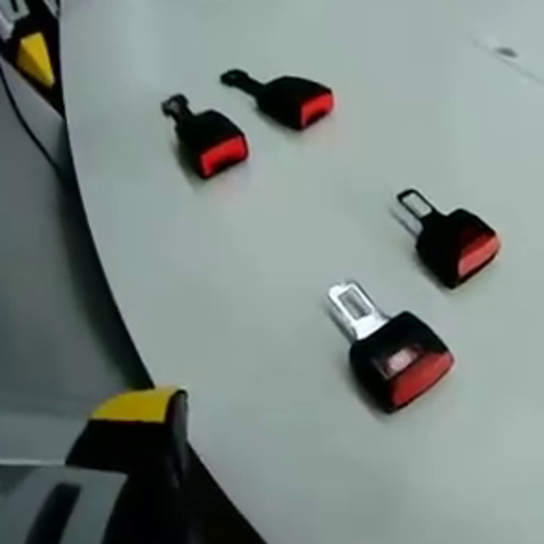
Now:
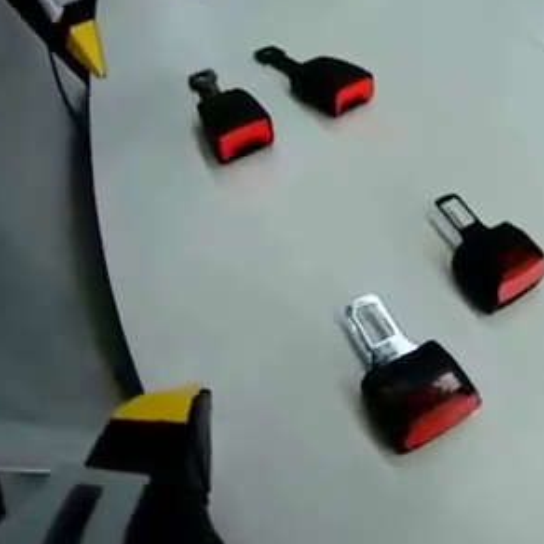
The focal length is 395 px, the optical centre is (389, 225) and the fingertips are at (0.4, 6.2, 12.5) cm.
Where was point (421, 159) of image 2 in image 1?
[380, 160]
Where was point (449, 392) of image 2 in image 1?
[427, 354]
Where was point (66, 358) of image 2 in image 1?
[73, 358]
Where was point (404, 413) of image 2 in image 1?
[389, 375]
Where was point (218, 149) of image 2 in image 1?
[199, 167]
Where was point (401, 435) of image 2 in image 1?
[388, 395]
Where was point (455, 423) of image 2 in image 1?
[435, 381]
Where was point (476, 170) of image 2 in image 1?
[430, 167]
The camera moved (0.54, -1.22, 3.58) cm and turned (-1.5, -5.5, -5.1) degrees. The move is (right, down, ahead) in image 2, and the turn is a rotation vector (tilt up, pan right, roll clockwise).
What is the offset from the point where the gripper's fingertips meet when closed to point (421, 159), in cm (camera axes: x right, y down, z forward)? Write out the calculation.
Match in image 1: (380, 160)
Lens distortion: small
Corrected for the turn = (380, 160) rotated by (1.5, 5.5, 5.1) degrees = (424, 150)
Disparity in y = 150 - 159 = -9 px, too small to triangulate
Depth by eye ≈ 31.4 cm
Right of the camera ≈ 2.6 cm
Down from the camera ≈ -5.4 cm
Offset = (right, down, depth) - fingertips = (2.6, -5.4, 31.4) - (0.4, 6.2, 12.5) = (2.2, -11.6, 18.9) cm
Between the fingers? no
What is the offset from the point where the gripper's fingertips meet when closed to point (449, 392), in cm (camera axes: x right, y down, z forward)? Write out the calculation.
Match in image 1: (427, 354)
Lens distortion: too large to triangulate
Depth by eye ≈ 18.2 cm
Right of the camera ≈ 3.0 cm
Down from the camera ≈ 8.2 cm
Offset = (right, down, depth) - fingertips = (3.0, 8.2, 18.2) - (0.4, 6.2, 12.5) = (2.6, 2.0, 5.7) cm
Between the fingers? no
